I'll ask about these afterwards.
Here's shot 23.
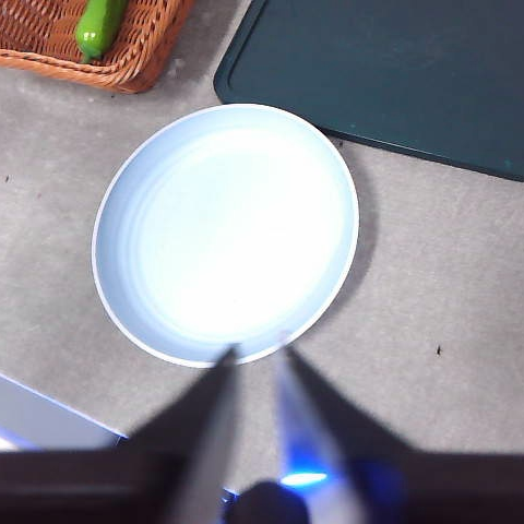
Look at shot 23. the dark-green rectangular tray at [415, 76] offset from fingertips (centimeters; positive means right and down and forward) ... 11.6, -6.6, 29.0
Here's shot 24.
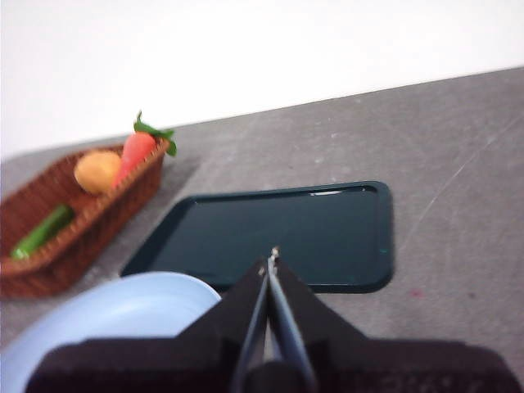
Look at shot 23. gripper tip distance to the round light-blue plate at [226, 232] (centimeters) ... 26.1
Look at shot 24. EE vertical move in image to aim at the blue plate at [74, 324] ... down
